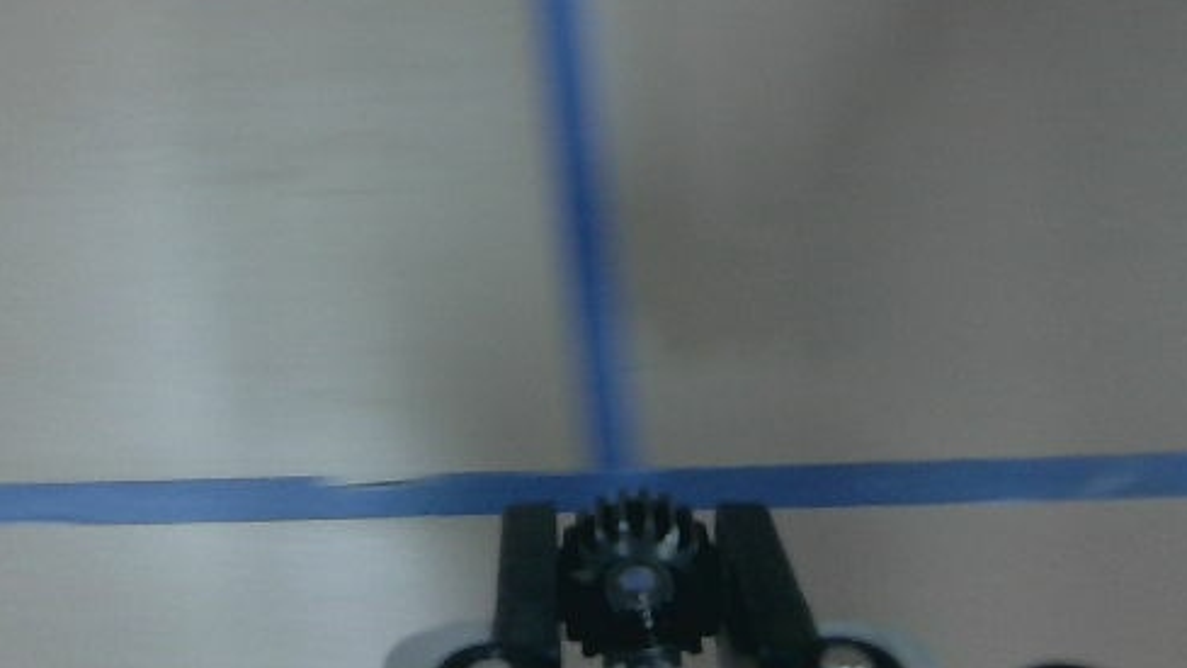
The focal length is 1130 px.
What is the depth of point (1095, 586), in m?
0.234
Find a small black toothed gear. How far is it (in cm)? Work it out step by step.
Pixel: (634, 559)
Edge pixels: (559, 581), (719, 581)
Size in the image = 719 - 559 = 160 px
Real size ~ 2.0 cm
Distance from the camera = focal length * real size / size in the image = 1130 * 2.0 / 160 = 14.1 cm
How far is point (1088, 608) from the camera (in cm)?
23.4
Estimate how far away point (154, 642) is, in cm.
24.7
